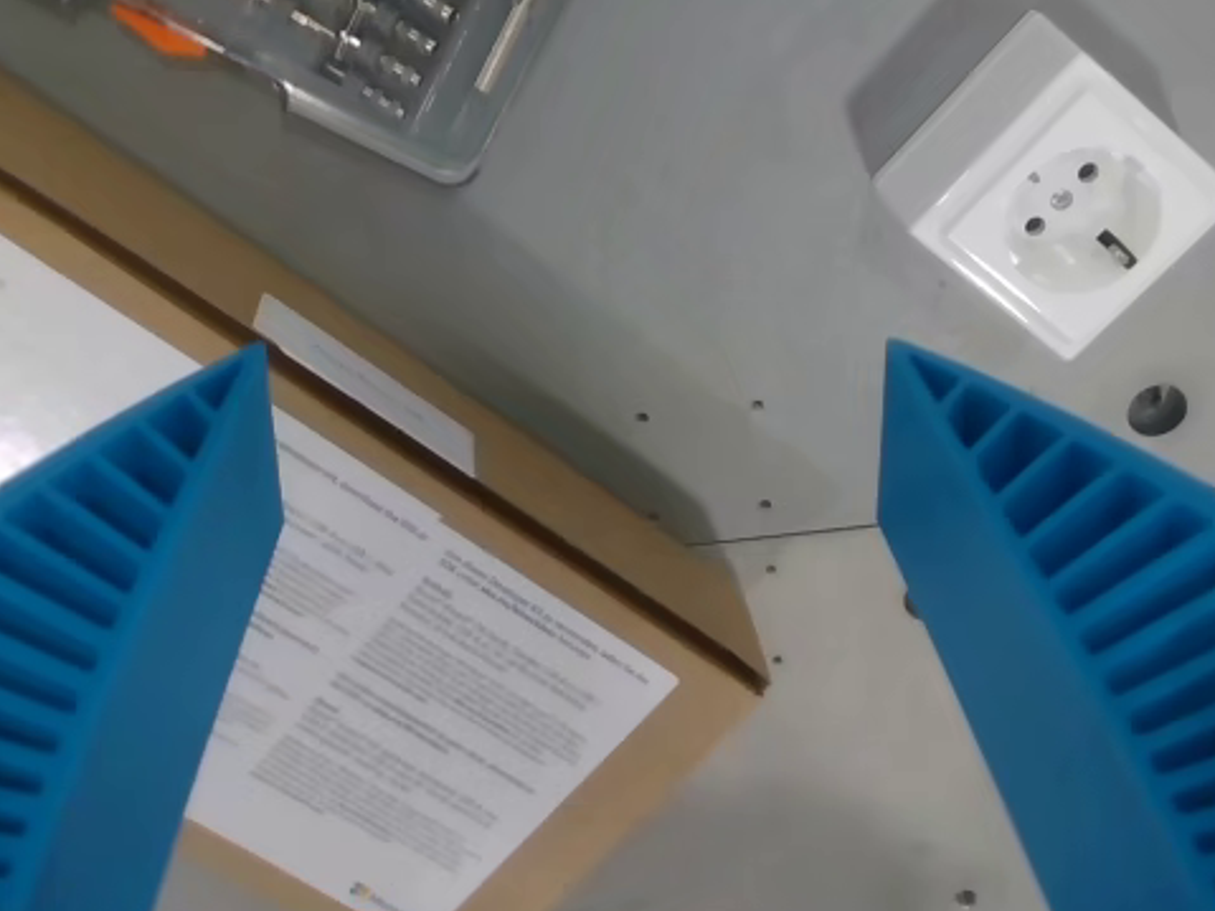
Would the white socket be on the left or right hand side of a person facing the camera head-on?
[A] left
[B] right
A
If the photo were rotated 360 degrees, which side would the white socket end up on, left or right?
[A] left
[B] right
B
